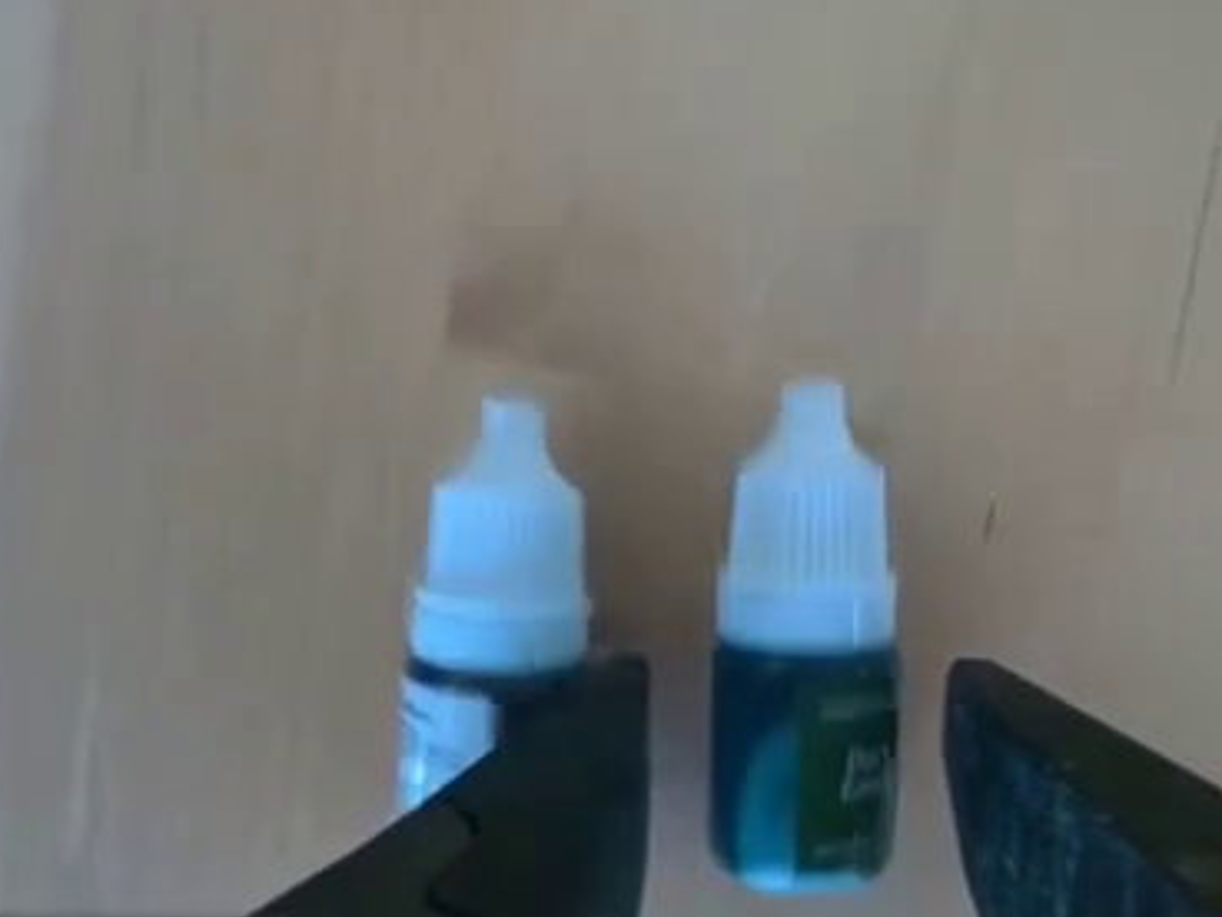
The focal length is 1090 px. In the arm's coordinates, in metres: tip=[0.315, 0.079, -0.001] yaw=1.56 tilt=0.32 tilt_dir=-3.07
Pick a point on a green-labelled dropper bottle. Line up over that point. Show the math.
Green-labelled dropper bottle: pixel (801, 692)
Spot straight below the gripper: (793, 743)
Gap right in the image ~ 0.000 m
Gap up in the image ~ 0.007 m
Image right, in the arm's axes = (cos(yaw), sin(yaw)) = (cos(1.56), sin(1.56)) = (0.011, 1.000)
Image up, in the arm's axes = (-sin(yaw), cos(yaw)) = (-1.000, 0.011)
Move = gap right * image right + gap up * image up = 0.000 * (0.011, 1.000) + 0.007 * (-1.000, 0.011) = (-0.007, 0.000) m
Target = tip + move = (0.315, 0.079) + (-0.007, 0.000) = (0.308, 0.079) m
Distance to move = sqrt((-0.007)**2 + 0.000**2) = 0.007 m
Already lined up (within 0.02 m)? 0.007 < 0.02, so yes
